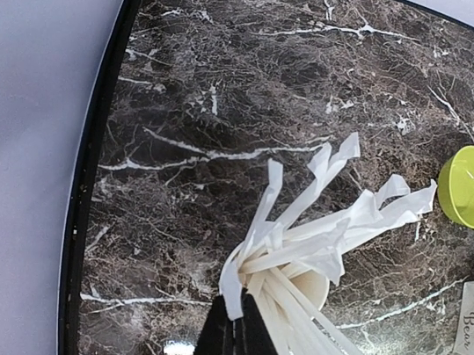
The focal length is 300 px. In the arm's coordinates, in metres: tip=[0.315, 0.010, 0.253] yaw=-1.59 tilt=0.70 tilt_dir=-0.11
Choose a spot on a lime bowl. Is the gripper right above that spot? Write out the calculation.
Lime bowl: at (468, 180)
Spot straight below the gripper: (217, 255)
Offset right in the picture ≈ 0.366 m
Offset up in the picture ≈ 0.069 m
Picture right, in the arm's axes = (cos(yaw), sin(yaw)) = (cos(-1.59), sin(-1.59)) = (-0.019, -1.000)
Picture up, in the arm's axes = (-sin(yaw), cos(yaw)) = (1.000, -0.019)
Move = offset right × picture right + offset up × picture up = 0.366 × (-0.019, -1.000) + 0.069 × (1.000, -0.019) = (0.062, -0.367) m
Goal = tip + move = (0.315, 0.010) + (0.062, -0.367) = (0.377, -0.357) m
Distance to move = √(0.062² + (-0.367)²) = 0.372 m
Lined up (within 0.02 m)? 0.372 ≥ 0.02, so no
